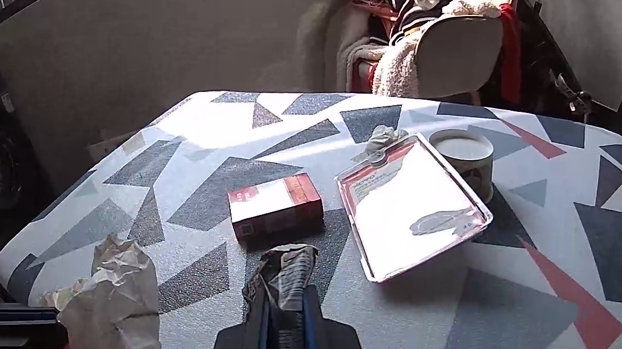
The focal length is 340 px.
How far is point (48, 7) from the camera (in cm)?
89.7
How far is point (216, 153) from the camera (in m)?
0.499
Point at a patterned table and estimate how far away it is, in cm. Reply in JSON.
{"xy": [532, 303], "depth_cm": 21.0}
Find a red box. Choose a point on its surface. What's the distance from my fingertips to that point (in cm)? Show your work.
Where the fingertips would meet: at (286, 309), depth ≈ 12.9 cm
Red box: at (276, 204), depth ≈ 32.9 cm
Ahead = object depth - fingertip depth = 32.9 - 12.9 = 20.0 cm
Right of the fingertips ≈ -0.9 cm
Down from the fingertips ≈ -4.7 cm
Total distance = sqrt(ahead^2 + right^2 + down^2) = sqrt(20.0^2 + (-0.9)^2 + (-4.7)^2) = 20.6 cm
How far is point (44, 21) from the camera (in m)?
0.923
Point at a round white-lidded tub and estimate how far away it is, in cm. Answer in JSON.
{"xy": [463, 152], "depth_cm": 30.0}
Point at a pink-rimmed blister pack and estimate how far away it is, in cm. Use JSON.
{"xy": [411, 206], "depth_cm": 28.3}
